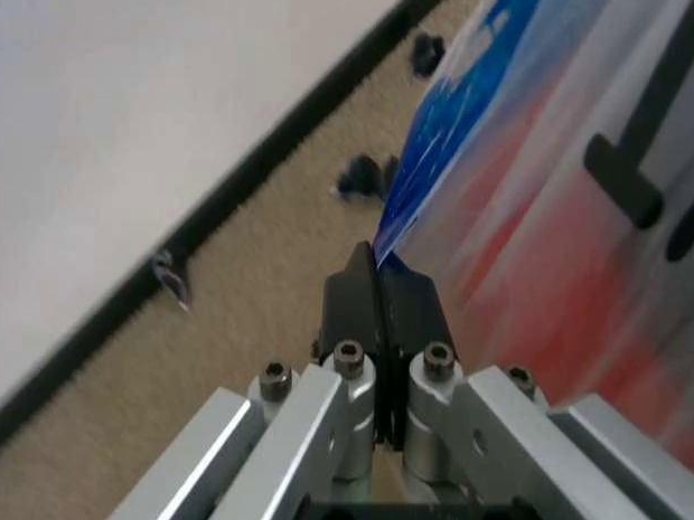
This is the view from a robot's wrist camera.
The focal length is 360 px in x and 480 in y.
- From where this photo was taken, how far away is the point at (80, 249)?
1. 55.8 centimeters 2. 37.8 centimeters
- 2
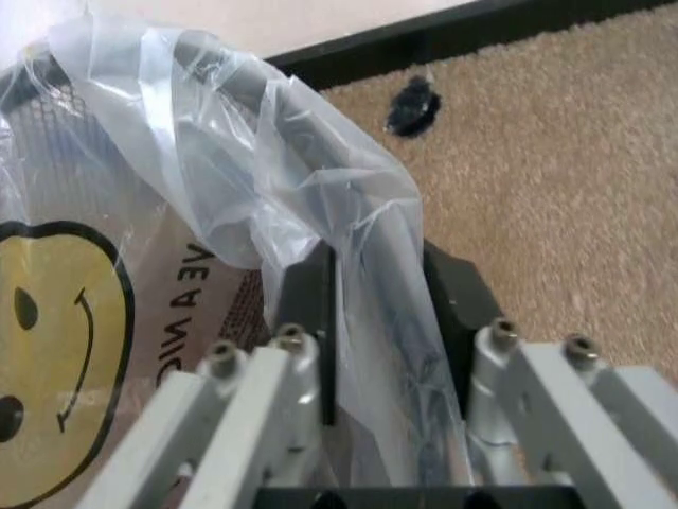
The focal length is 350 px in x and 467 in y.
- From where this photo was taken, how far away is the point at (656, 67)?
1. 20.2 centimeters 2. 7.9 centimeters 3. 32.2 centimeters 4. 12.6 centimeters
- 3
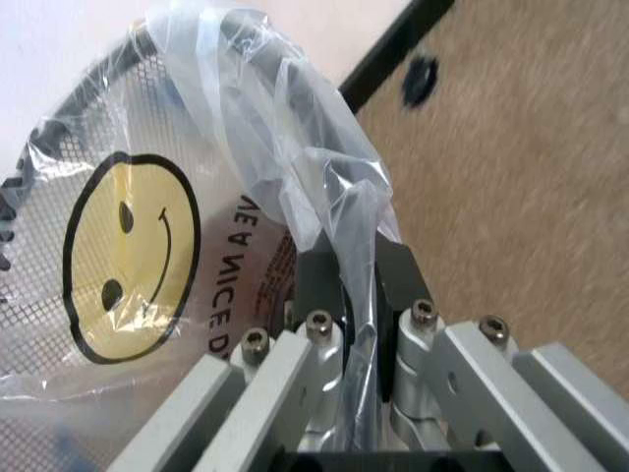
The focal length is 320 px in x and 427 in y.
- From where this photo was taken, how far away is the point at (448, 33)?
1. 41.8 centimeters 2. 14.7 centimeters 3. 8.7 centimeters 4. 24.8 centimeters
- 1
